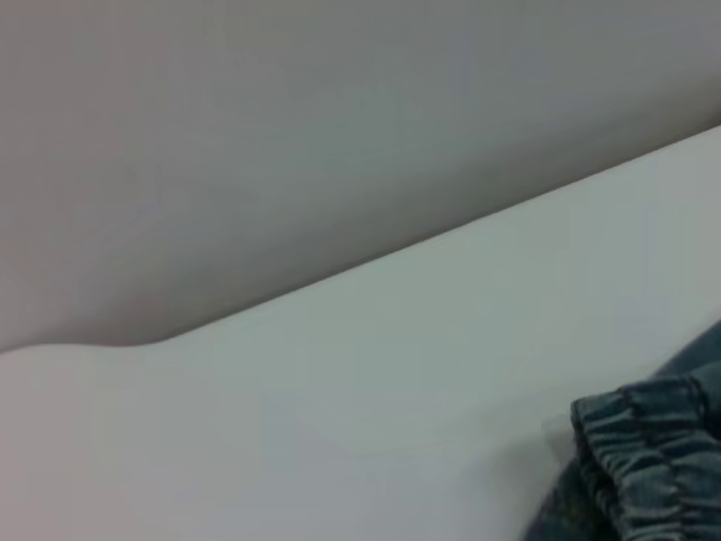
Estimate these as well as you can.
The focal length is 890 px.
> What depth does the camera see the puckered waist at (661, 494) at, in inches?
10.5
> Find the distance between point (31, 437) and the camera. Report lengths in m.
0.335
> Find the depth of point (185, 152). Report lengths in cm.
33.4
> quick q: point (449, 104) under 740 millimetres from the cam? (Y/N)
Y
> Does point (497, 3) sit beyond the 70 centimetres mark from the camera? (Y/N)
N
